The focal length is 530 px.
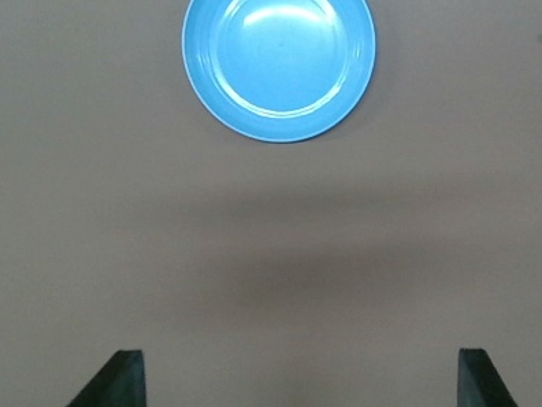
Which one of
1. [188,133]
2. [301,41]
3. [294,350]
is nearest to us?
[301,41]

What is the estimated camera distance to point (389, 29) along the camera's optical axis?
0.540 meters

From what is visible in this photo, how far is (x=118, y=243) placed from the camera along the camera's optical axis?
2.080 feet

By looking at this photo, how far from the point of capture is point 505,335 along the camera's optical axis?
2.014ft

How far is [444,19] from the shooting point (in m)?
0.531

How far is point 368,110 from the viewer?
565mm

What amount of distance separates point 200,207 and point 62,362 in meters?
0.258

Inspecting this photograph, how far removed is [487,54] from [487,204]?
0.168m

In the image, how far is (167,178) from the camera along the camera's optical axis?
60.8 centimetres

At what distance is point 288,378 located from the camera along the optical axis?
2.153 ft

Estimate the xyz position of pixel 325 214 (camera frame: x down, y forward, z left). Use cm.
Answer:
(1.2, 59.9, -6.2)

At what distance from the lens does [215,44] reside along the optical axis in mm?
559

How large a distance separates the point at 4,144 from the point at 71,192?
0.088 meters

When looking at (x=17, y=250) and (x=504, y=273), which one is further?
(x=17, y=250)

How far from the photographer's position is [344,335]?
63.4 centimetres

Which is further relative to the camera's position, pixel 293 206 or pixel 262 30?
pixel 293 206

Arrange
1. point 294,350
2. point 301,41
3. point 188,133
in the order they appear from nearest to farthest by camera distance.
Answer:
1. point 301,41
2. point 188,133
3. point 294,350

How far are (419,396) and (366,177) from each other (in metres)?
0.280

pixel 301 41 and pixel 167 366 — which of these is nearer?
pixel 301 41

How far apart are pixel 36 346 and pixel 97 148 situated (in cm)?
25.4

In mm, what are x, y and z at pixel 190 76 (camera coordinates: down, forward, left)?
(-133, 556, 82)

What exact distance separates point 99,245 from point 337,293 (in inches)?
10.94

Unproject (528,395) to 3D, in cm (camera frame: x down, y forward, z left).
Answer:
(23.4, 63.0, -31.4)
